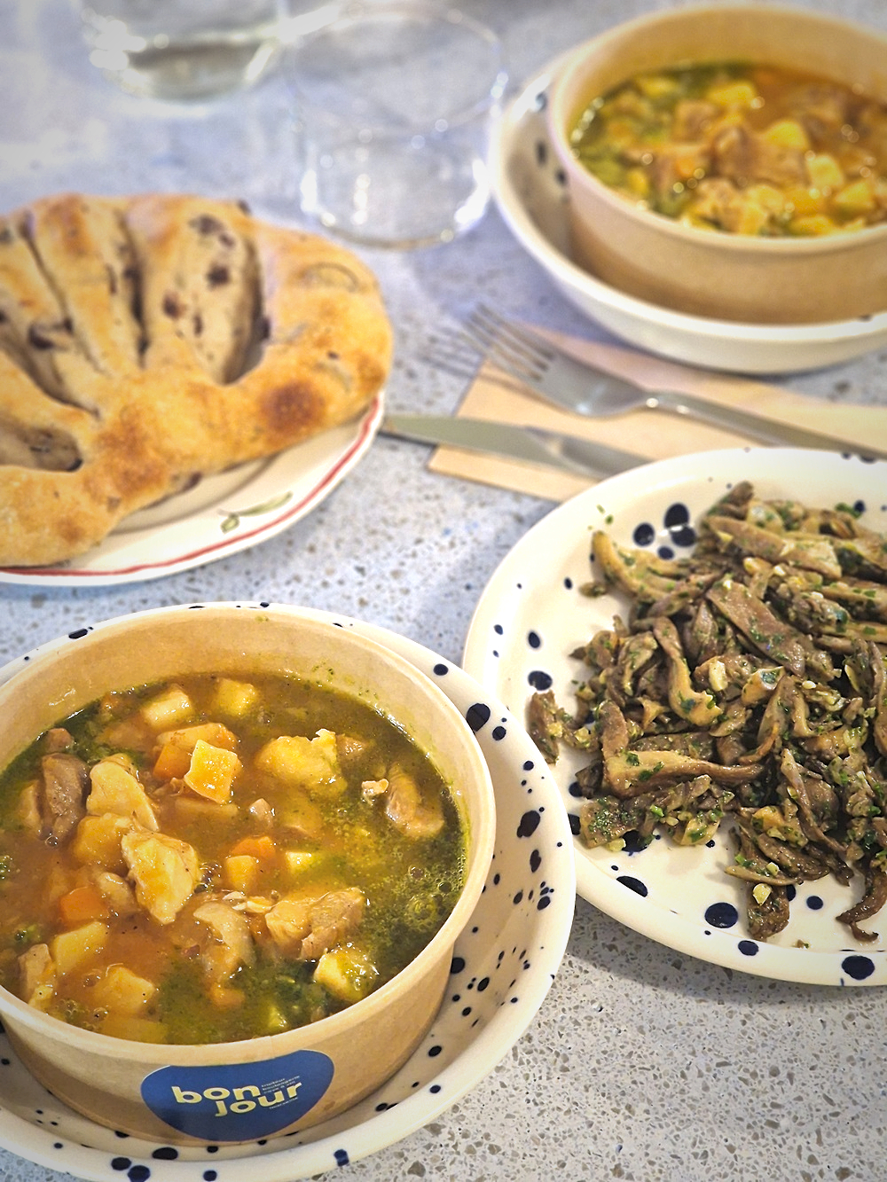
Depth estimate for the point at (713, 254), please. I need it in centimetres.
Approximately 68.8 cm.
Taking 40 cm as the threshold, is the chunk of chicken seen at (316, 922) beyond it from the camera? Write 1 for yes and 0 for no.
1
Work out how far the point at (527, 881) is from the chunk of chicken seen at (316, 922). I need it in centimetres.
Approximately 6.2 cm.
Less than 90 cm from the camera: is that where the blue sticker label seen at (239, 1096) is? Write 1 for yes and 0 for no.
1
